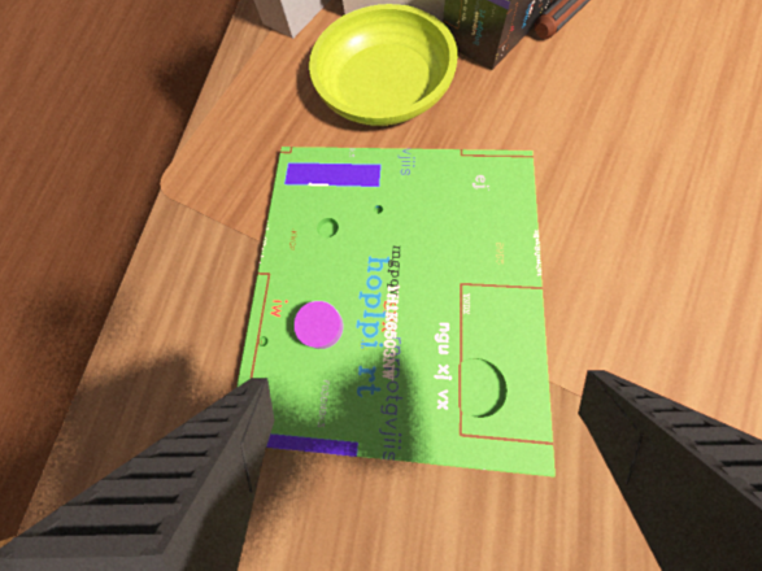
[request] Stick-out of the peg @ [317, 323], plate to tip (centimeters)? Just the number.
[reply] 1
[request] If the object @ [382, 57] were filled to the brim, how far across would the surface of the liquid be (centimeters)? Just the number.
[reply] 9
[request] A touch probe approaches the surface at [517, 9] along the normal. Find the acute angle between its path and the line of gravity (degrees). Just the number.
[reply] 90
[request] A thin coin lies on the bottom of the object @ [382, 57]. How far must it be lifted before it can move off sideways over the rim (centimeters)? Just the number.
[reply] 2
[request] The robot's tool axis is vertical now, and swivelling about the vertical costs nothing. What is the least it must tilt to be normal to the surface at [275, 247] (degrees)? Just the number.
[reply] 0
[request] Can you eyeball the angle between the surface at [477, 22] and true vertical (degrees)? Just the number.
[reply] 0
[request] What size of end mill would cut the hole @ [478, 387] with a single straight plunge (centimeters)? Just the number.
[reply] 3
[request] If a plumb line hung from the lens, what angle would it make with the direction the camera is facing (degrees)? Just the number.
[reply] 16
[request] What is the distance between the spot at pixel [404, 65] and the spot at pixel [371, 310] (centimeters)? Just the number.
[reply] 19
